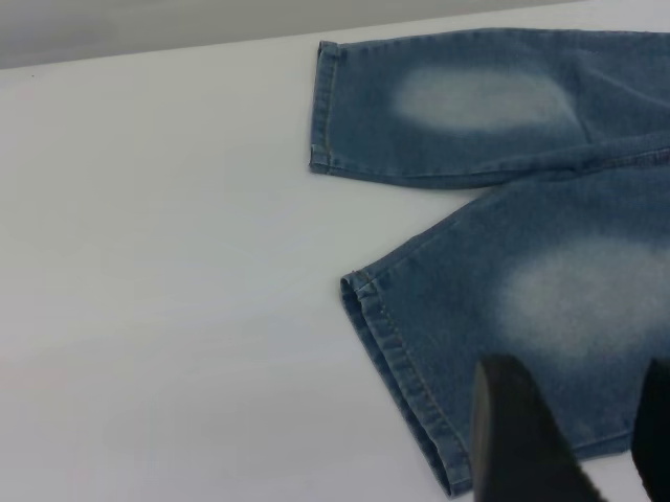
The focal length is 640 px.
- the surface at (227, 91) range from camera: 65.2 centimeters
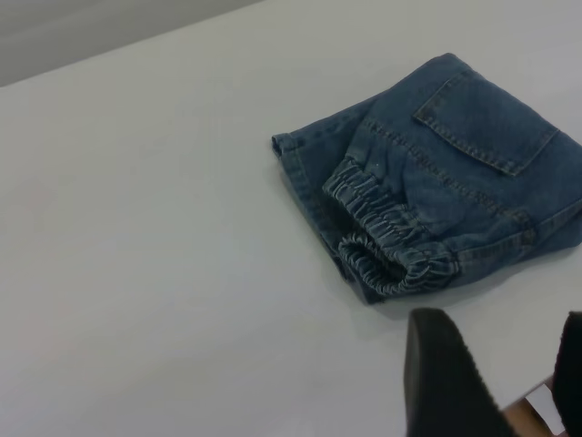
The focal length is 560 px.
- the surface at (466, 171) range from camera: 52.9 centimeters
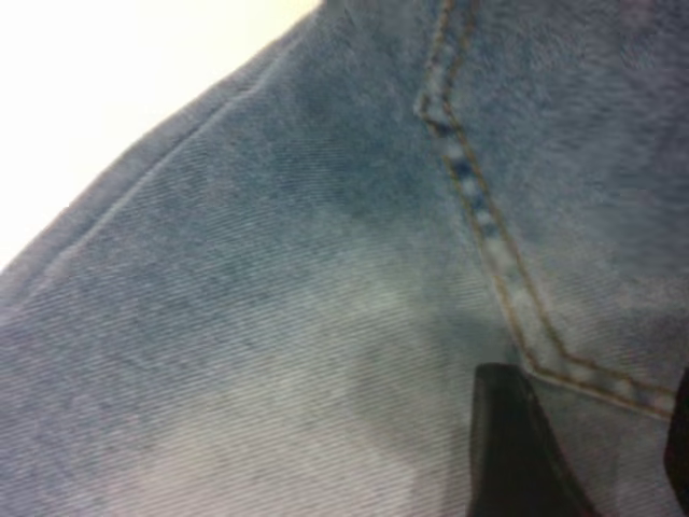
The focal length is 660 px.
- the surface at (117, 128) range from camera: 19.0 centimeters
